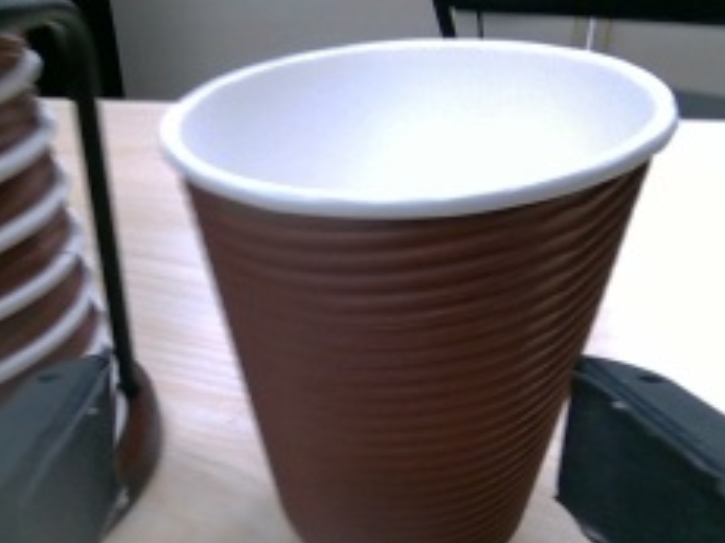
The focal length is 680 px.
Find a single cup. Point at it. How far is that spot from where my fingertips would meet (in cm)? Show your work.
Where the fingertips would meet: pixel (332, 397), depth ≈ 11.2 cm
Single cup: pixel (415, 296), depth ≈ 10.7 cm
Ahead = object depth − fingertip depth = 10.7 − 11.2 = -0.5 cm
Right of the fingertips ≈ 1.3 cm
Down from the fingertips ≈ -1.6 cm
Straight-line distance = √(ahead² + right² + down²) = √((-0.5)² + 1.3² + (-1.6)²) = 2.1 cm
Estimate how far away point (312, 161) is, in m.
0.162
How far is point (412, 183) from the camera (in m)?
0.164
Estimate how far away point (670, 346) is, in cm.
23.2
